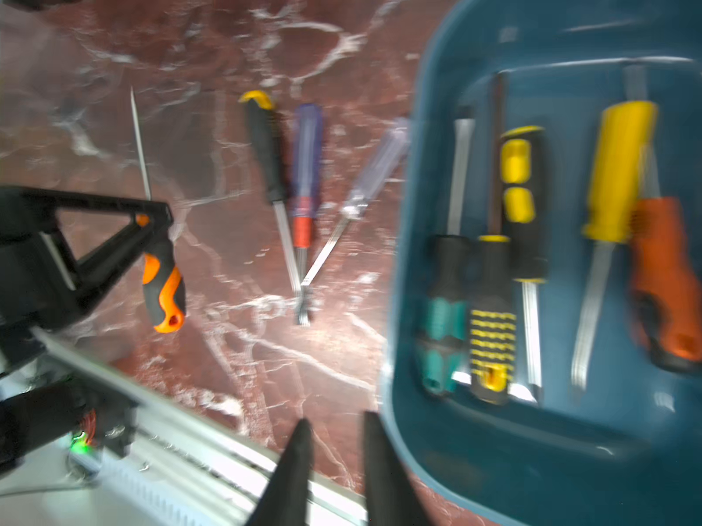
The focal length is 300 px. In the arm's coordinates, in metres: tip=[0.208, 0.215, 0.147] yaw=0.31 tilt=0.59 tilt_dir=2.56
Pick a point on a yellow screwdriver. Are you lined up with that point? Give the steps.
Yellow screwdriver: pixel (627, 130)
Spot straight below the gripper: (336, 427)
Gap right in the picture ≈ 0.115 m
Gap up in the picture ≈ 0.112 m
Picture right, in the arm's axes = (cos(yaw), sin(yaw)) = (cos(0.31), sin(0.31)) = (0.952, 0.305)
Picture up, in the arm's axes = (-sin(yaw), cos(yaw)) = (-0.305, 0.952)
Move = gap right × picture right + gap up × picture up = 0.115 × (0.952, 0.305) + 0.112 × (-0.305, 0.952) = (0.075, 0.142) m
Target = tip + move = (0.208, 0.215) + (0.075, 0.142) = (0.283, 0.357) m
Length of the move = √(0.075² + 0.142²) = 0.161 m
Lined up (within 0.02 m)? 0.161 ≥ 0.02, so no
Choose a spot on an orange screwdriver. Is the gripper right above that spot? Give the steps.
Orange screwdriver: pixel (667, 291)
Spot straight below the gripper: (336, 427)
Gap right in the picture ≈ 0.132 m
Gap up in the picture ≈ 0.035 m
Picture right, in the arm's axes = (cos(yaw), sin(yaw)) = (cos(0.31), sin(0.31)) = (0.952, 0.305)
Picture up, in the arm's axes = (-sin(yaw), cos(yaw)) = (-0.305, 0.952)
Move = gap right × picture right + gap up × picture up = 0.132 × (0.952, 0.305) + 0.035 × (-0.305, 0.952) = (0.115, 0.074) m
Target = tip + move = (0.208, 0.215) + (0.115, 0.074) = (0.323, 0.289) m
Length of the move = √(0.115² + 0.074²) = 0.137 m
Lined up (within 0.02 m)? 0.137 ≥ 0.02, so no
